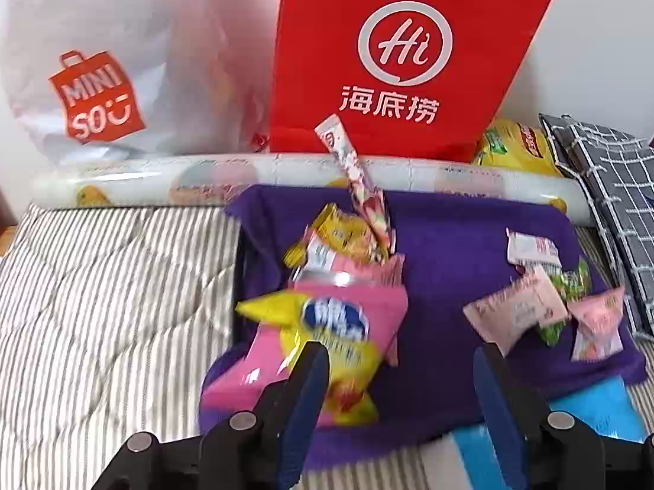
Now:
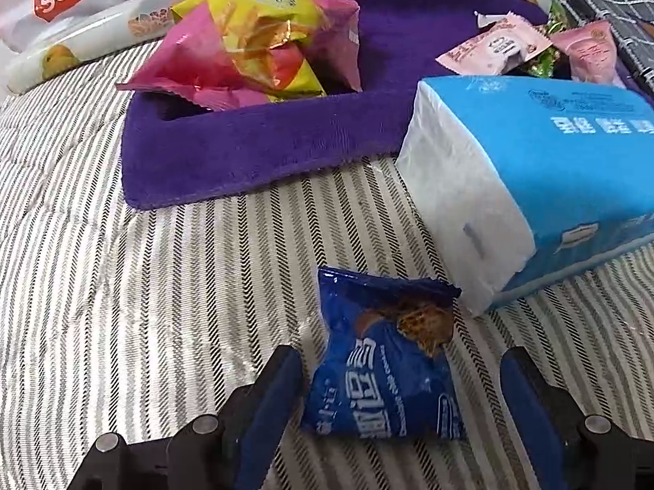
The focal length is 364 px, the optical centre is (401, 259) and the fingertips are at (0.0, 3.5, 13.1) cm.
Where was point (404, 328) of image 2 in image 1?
out of view
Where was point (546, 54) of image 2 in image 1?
[560, 322]
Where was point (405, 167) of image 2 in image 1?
[427, 461]
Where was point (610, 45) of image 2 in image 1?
[618, 308]
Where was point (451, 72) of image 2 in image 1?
[474, 334]
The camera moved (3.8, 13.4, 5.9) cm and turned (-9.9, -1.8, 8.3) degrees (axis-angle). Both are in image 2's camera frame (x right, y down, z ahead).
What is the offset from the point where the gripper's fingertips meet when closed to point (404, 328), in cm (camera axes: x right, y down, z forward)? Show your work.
Match in image 1: out of view, so can't triangulate
Depth by eye ~ 12.5 cm
Right of the camera = (x - centre x) * depth / focal length = (404 - 401) * 12.5 / 364 = 0.1 cm
Down from the camera = (y - centre y) * depth / focal length = (328 - 259) * 12.5 / 364 = 2.4 cm
From the fingertips = (right, down, depth) - fingertips = (0.1, 2.4, 12.5) - (0.0, 3.5, 13.1) = (0.1, -1.1, -0.6) cm
Between the fingers? maybe
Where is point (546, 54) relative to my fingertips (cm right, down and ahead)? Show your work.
Match in image 1: (560, 322)
Lens distortion: too large to triangulate
Depth by eye ~ 22.8 cm
Right of the camera ~ 11.0 cm
Down from the camera ~ -15.6 cm
From the fingertips = (right, down, depth) - fingertips = (11.0, -15.6, 22.8) - (0.0, 3.5, 13.1) = (11.0, -19.1, 9.7) cm
Between the fingers? no
